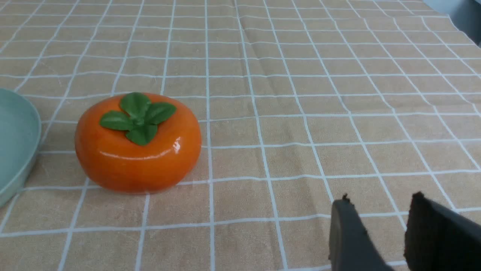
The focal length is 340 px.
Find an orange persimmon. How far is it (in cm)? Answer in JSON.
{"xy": [137, 151], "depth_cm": 22.8}
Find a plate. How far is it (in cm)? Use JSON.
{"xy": [19, 127], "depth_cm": 30.2}
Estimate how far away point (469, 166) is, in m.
0.306
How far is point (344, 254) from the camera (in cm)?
8.4
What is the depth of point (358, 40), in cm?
47.7
